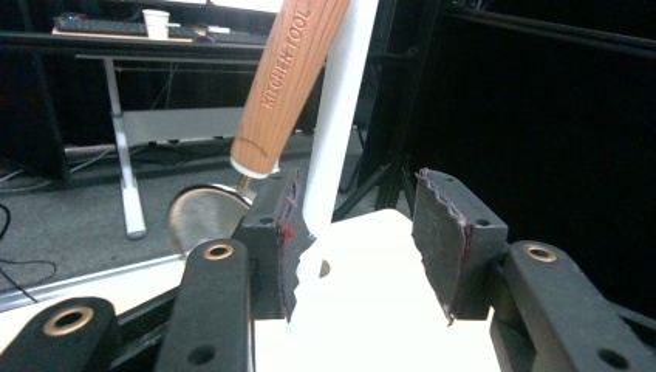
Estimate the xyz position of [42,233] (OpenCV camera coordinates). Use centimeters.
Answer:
(-110.4, 18.1, 128.8)

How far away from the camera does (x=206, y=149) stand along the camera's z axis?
6.739ft

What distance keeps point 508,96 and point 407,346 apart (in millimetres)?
964

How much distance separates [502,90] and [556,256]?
121.0cm

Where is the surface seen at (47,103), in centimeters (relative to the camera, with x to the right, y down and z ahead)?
(-115.1, -34.1, 136.4)

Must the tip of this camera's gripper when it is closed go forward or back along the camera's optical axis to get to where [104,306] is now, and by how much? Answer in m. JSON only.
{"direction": "back", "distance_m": 0.058}

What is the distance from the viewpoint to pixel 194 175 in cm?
178.4

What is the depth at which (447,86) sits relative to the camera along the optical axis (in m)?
1.233

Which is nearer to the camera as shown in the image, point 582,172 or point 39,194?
point 582,172

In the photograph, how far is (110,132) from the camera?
6.165 feet

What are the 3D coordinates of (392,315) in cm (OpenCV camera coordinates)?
(9.1, 18.2, 47.4)

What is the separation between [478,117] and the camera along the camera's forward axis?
1.185 meters

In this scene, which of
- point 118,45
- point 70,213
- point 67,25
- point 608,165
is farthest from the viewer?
point 70,213

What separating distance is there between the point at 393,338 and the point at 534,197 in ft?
3.038

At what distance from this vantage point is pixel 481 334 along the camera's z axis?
46.9 centimetres

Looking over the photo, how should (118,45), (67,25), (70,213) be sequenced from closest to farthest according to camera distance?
(118,45) < (67,25) < (70,213)

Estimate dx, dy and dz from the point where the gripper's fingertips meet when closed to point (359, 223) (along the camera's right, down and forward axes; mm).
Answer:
(51, 65, 532)

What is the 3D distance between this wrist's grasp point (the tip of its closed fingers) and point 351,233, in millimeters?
511

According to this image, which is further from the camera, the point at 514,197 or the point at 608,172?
the point at 514,197

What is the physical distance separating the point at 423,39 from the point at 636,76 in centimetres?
55.6

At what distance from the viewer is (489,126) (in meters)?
1.168

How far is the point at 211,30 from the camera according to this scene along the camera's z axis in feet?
4.788

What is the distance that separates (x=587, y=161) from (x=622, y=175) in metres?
0.090

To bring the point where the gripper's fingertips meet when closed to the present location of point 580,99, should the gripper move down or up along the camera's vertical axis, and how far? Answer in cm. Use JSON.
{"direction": "up", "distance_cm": 25.5}

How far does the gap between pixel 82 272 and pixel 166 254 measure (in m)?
0.268

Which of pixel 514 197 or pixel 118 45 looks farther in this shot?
pixel 514 197

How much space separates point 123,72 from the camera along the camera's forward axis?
5.290 ft
